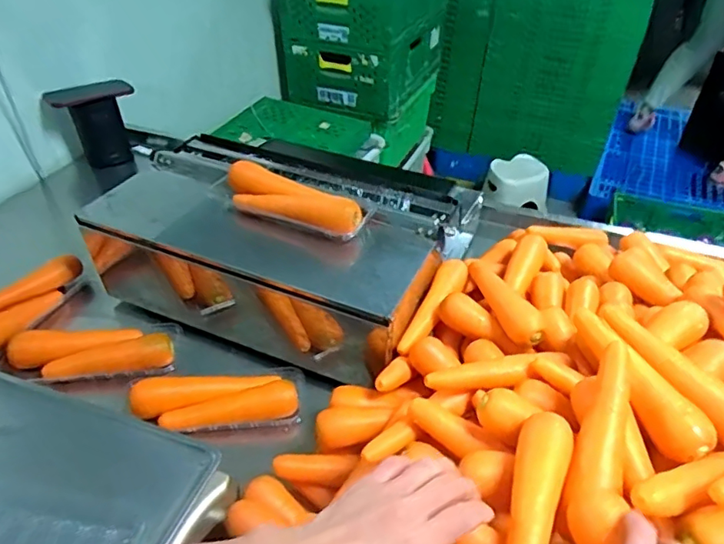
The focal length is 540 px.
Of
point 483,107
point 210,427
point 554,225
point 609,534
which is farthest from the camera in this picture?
point 483,107

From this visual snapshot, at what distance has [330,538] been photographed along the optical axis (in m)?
0.33

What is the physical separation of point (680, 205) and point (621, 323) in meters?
2.23

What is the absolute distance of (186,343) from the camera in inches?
31.88

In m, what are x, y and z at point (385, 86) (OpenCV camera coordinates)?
(0.085, -0.643, 1.915)

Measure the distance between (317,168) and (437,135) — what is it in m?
1.97

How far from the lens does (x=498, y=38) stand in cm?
245.3

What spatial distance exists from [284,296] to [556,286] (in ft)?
1.23

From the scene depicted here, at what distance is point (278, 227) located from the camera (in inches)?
30.26

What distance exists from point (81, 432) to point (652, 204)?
95.91 inches

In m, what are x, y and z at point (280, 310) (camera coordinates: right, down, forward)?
(-0.103, 0.050, 0.696)

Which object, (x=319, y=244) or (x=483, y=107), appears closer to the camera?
(x=319, y=244)

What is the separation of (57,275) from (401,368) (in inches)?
21.89

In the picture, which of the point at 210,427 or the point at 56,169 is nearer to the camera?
the point at 210,427

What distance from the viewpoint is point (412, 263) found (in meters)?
0.71

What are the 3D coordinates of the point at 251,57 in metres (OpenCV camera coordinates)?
(-0.343, -0.671, 1.745)

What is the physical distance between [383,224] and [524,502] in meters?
0.47

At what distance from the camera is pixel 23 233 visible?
3.473 ft

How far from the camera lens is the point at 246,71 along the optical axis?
174.1 centimetres

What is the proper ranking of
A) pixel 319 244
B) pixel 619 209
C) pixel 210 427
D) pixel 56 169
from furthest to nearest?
pixel 619 209 → pixel 56 169 → pixel 319 244 → pixel 210 427

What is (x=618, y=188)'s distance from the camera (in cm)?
255.5

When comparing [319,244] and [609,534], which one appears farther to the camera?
[319,244]

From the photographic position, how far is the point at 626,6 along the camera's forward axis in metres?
2.23
